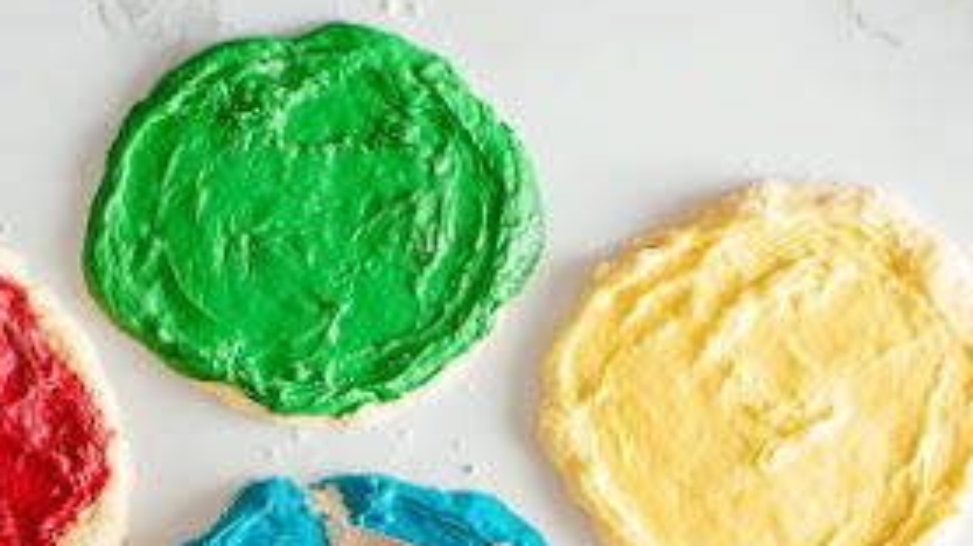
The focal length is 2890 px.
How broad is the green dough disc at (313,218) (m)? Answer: 0.16
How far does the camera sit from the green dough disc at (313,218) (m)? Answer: 0.99
